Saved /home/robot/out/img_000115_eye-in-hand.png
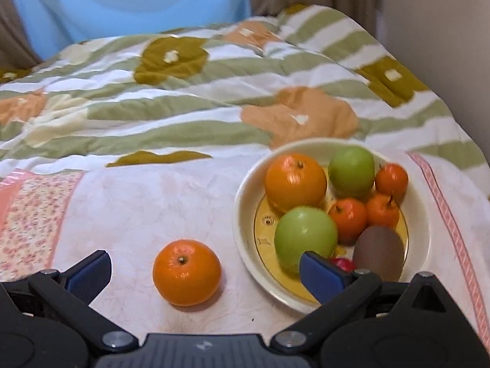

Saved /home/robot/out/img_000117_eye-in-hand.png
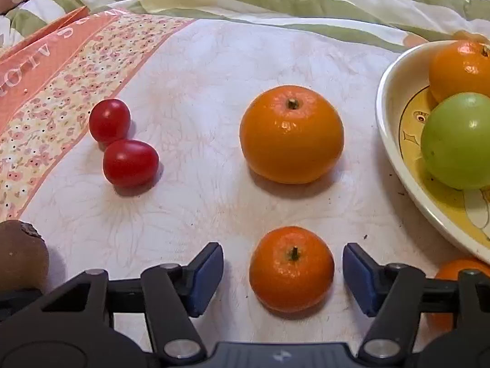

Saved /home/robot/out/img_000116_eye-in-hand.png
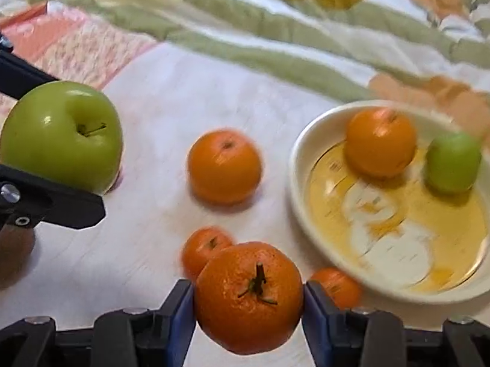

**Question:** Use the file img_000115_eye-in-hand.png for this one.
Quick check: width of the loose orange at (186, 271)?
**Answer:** 0.057 meters

